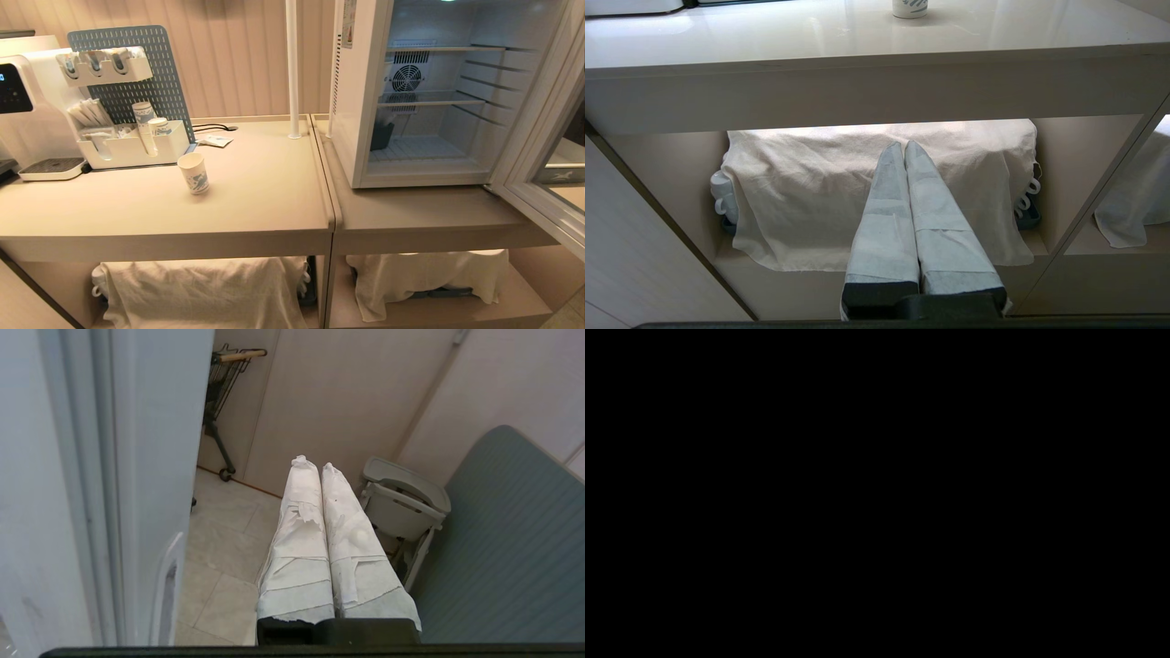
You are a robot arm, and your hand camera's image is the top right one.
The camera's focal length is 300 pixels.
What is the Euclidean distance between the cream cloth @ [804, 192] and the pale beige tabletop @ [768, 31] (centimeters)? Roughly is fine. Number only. 36
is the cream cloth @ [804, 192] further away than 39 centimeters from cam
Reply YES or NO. YES.
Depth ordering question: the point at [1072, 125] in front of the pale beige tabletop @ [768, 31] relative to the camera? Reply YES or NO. NO.
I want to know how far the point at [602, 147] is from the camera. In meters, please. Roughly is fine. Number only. 0.46
